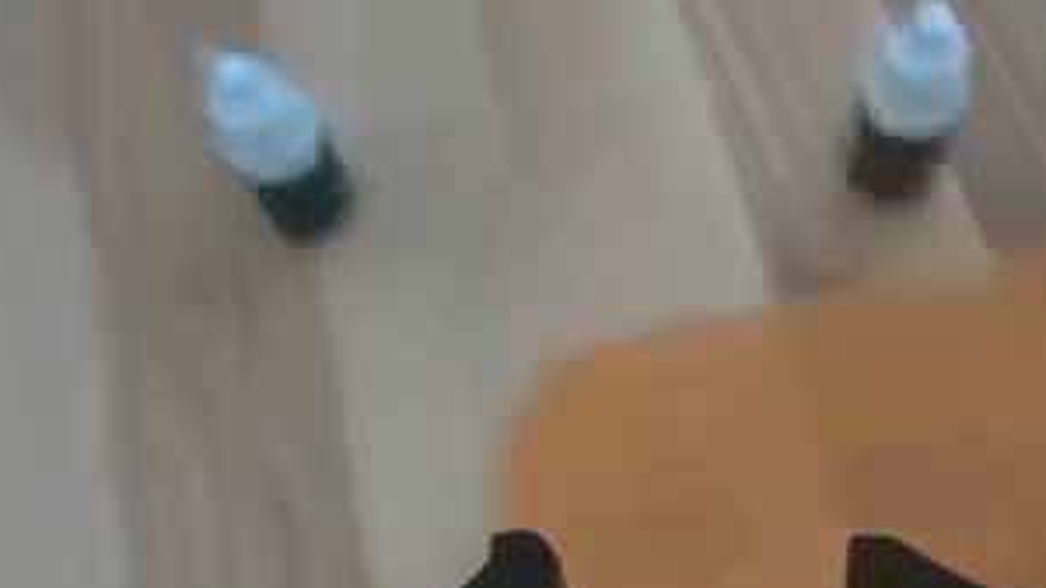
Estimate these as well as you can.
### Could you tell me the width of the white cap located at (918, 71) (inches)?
0.7in or so.

